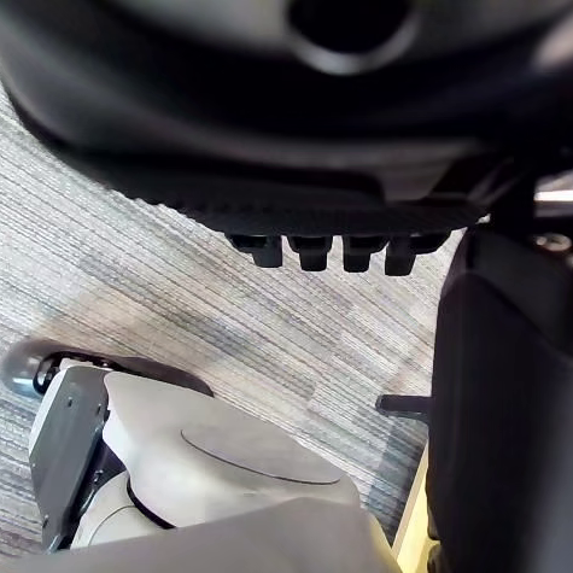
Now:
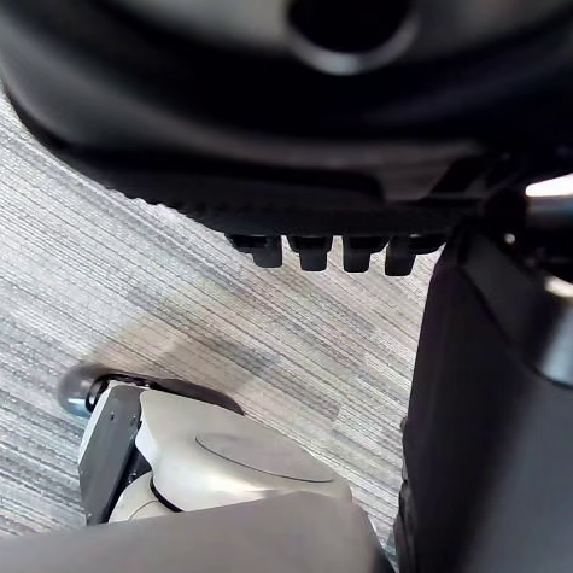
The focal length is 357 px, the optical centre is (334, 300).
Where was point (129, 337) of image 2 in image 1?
[83, 310]
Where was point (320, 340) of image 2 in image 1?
[295, 317]
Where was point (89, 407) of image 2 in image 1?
[38, 388]
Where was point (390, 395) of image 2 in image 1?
[366, 373]
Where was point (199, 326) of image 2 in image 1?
[163, 299]
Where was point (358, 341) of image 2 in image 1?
[335, 319]
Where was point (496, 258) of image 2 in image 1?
on the gripper
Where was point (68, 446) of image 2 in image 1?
[15, 431]
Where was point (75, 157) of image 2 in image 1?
on the gripper
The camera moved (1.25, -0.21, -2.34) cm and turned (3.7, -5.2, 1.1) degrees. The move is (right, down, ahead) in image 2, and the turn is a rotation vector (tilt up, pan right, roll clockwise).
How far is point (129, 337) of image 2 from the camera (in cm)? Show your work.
In image 1: (83, 310)
Lens distortion: small
With the camera's turn undone = (83, 310) rotated by (-3.7, 5.2, -1.1) degrees = (128, 336)
Shift in x = 128 − 129 = -1 px, too small to triangulate
Depth by eye ≈ 41.2 cm
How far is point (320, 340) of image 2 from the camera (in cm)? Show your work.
In image 1: (295, 317)
Lens distortion: small
With the camera's turn undone = (295, 317) rotated by (-3.7, 5.2, -1.1) degrees = (328, 340)
Shift in x = 328 − 320 = 8 px, too small to triangulate
Depth by eye ≈ 48.3 cm
